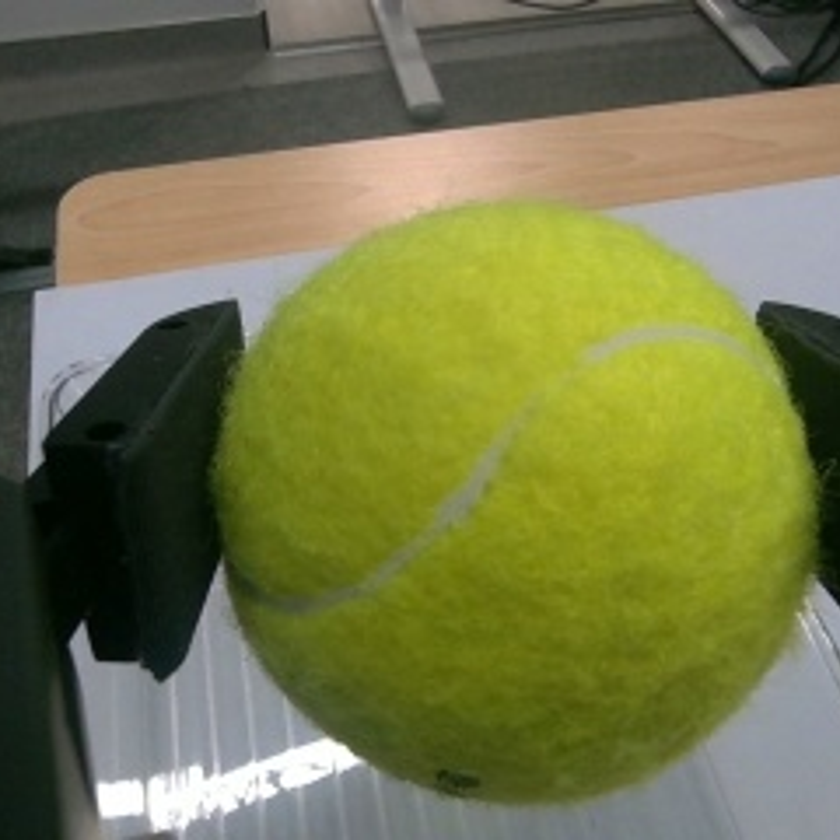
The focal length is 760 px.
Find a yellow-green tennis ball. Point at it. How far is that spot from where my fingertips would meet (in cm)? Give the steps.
Where the fingertips would meet: at (480, 387), depth ≈ 10.8 cm
Yellow-green tennis ball: at (516, 474), depth ≈ 6.9 cm
Ahead = object depth - fingertip depth = 6.9 - 10.8 = -3.9 cm
Right of the fingertips ≈ 0.2 cm
Down from the fingertips ≈ 1.0 cm
Total distance = sqrt(ahead^2 + right^2 + down^2) = sqrt((-3.9)^2 + 0.2^2 + 1.0^2) = 4.0 cm
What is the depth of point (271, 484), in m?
0.081
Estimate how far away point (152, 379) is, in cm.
8.6
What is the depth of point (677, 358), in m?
0.075
